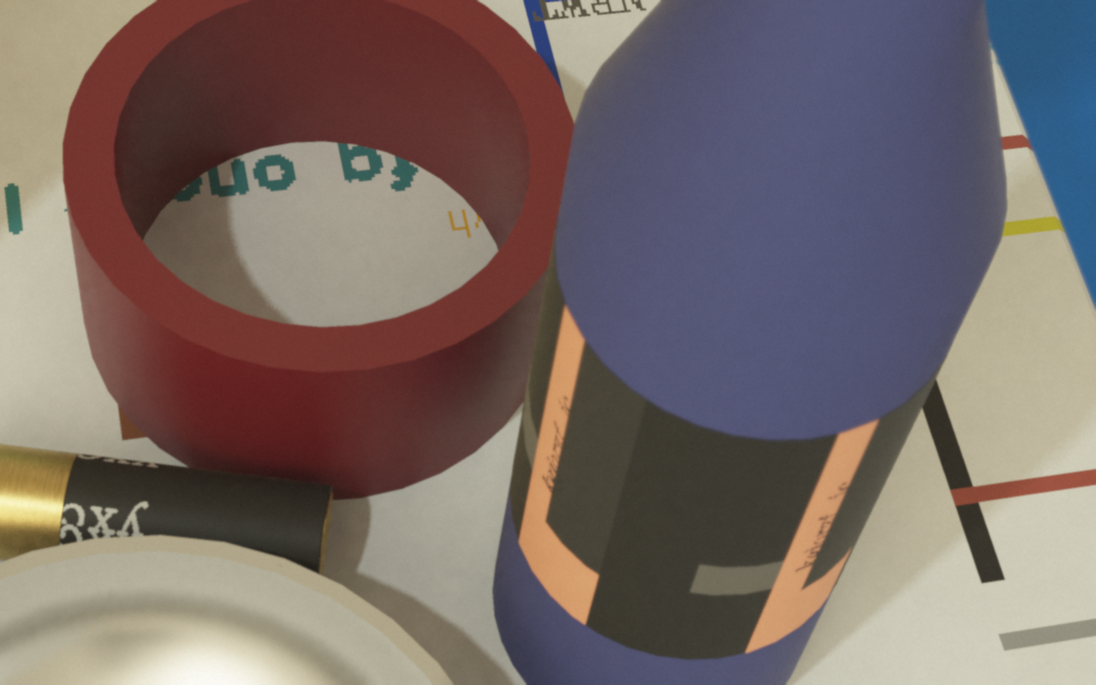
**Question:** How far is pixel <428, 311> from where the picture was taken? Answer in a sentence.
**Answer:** It's about 39.0 cm away.

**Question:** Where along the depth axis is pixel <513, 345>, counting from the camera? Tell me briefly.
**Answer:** Estimated at 40.7 cm.

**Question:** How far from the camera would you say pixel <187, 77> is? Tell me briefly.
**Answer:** Approximately 42.9 cm.

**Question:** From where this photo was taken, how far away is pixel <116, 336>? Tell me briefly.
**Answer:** Approximately 40.3 cm.

